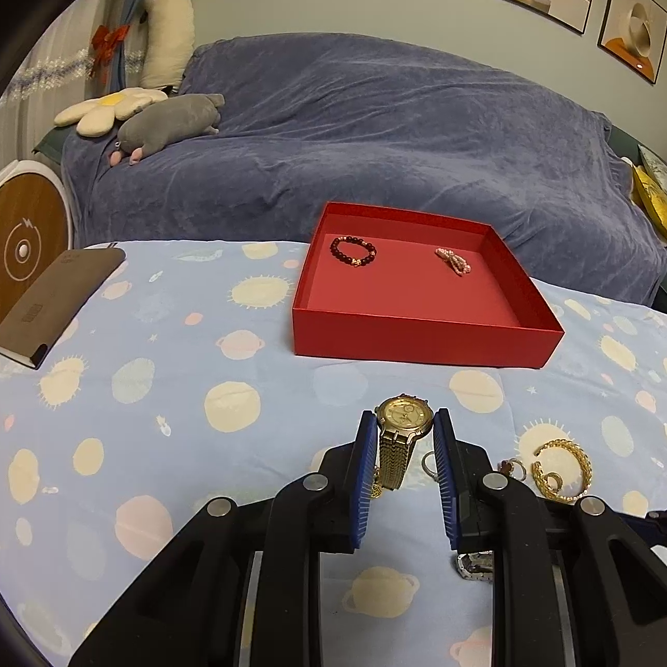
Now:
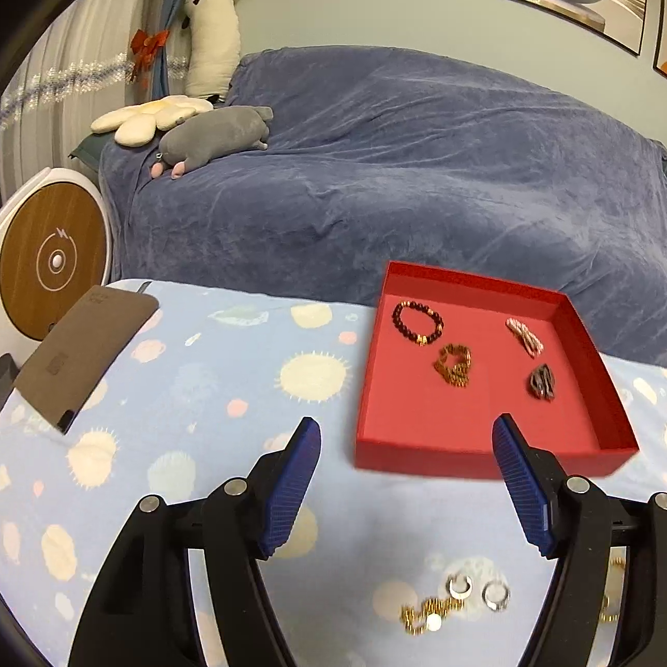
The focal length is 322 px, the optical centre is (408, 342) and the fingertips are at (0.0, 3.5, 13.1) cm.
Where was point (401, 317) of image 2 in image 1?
[338, 247]
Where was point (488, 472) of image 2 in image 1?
[419, 355]
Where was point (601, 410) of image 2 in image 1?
[524, 308]
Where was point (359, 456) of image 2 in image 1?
[297, 338]
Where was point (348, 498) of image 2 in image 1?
[287, 374]
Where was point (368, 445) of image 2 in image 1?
[301, 316]
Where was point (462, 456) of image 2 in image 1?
[389, 319]
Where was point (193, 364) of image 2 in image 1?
[156, 295]
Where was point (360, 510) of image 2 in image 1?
[298, 382]
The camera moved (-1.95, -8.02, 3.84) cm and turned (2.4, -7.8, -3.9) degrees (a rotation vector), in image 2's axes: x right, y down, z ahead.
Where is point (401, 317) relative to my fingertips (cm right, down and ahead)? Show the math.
Same point in image 1: (338, 247)
Lens distortion: too large to triangulate
Depth ≈ 37.3 cm
Right of the camera = (x - centre x) * depth / focal length = (401 - 408) * 37.3 / 322 = -0.8 cm
Down from the camera = (y - centre y) * depth / focal length = (317 - 342) * 37.3 / 322 = -2.9 cm
From the fingertips = (right, down, depth) - fingertips = (-0.8, -2.9, 37.3) - (0.0, 3.5, 13.1) = (-0.8, -6.4, 24.2) cm
Is that point where the fingertips would close? no
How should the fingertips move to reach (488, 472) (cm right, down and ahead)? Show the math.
Same point in image 1: (419, 355)
Lens distortion: too large to triangulate
Depth ≈ 22.5 cm
Right of the camera ≈ 6.1 cm
Down from the camera ≈ 9.9 cm
From the fingertips = (right, down, depth) - fingertips = (6.1, 9.9, 22.5) - (0.0, 3.5, 13.1) = (6.1, 6.4, 9.4) cm
Is that point where the fingertips would close? no
